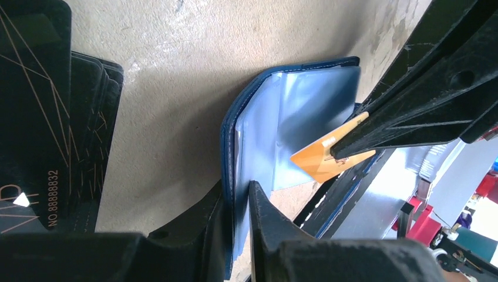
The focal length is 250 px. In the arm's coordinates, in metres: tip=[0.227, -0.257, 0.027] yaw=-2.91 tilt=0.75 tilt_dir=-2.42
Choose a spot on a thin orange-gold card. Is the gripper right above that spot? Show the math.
Thin orange-gold card: pixel (313, 158)
Going straight down, the gripper lands at: (220, 169)
Offset right in the picture: about 0.055 m
Offset up in the picture: about 0.001 m
Picture right, in the arm's axes = (cos(yaw), sin(yaw)) = (cos(-2.91), sin(-2.91)) = (-0.973, -0.230)
Picture up, in the arm's axes = (-sin(yaw), cos(yaw)) = (0.230, -0.973)
Move = offset right * picture right + offset up * picture up = 0.055 * (-0.973, -0.230) + 0.001 * (0.230, -0.973) = (-0.053, -0.014) m
New position = tip + move = (0.227, -0.257) + (-0.053, -0.014) = (0.174, -0.271) m
Length of the move = sqrt((-0.053)^2 + (-0.014)^2) = 0.055 m
Lined up (within 0.02 m)? 0.055 >= 0.02, so no
